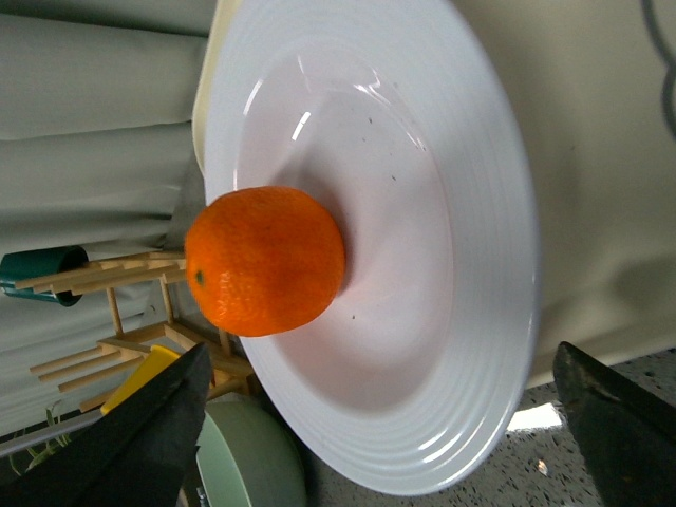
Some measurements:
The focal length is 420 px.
### In a depth map coloured red for near and blue for far, would the green cup be redder than the orange seen at [264, 248]?
no

### If the two objects were actually the same size, which would look bigger in the image, the orange seen at [264, 248] or the green cup?
the orange

### After a 90-degree clockwise rotation of the image, is the orange seen at [264, 248] positioned above or below the green cup?
below

### If the green cup and the orange seen at [264, 248] swapped places, would the green cup end up farther left in the picture?
no

